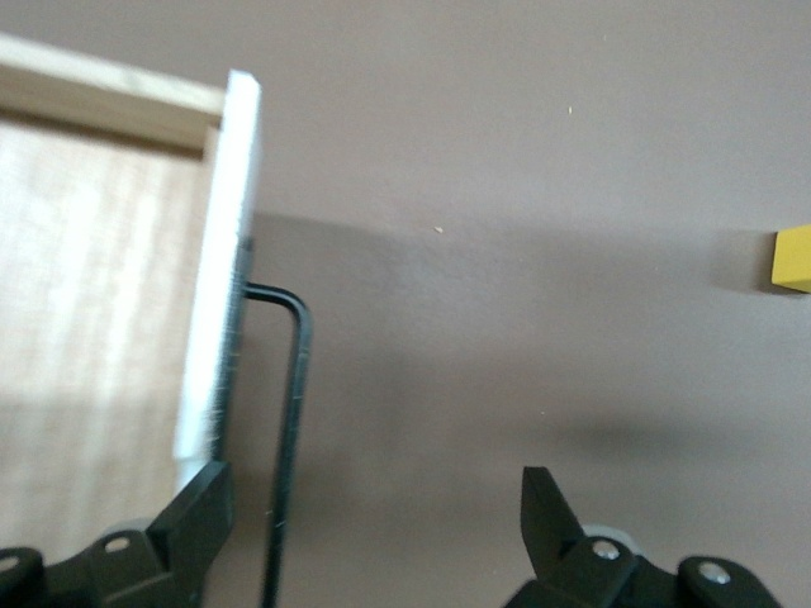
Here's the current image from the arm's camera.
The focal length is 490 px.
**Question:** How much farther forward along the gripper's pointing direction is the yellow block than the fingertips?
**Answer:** 26.7 centimetres

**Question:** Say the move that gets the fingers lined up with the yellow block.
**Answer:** 34.2 centimetres to the right; 9.1 centimetres up

